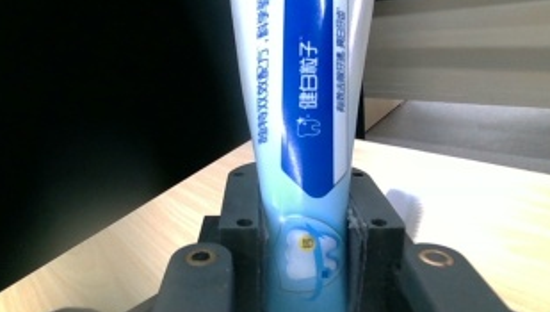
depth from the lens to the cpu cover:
Cpu cover not visible.
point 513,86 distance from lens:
1.26 metres.
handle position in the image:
No handle in this image.
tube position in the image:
303,93
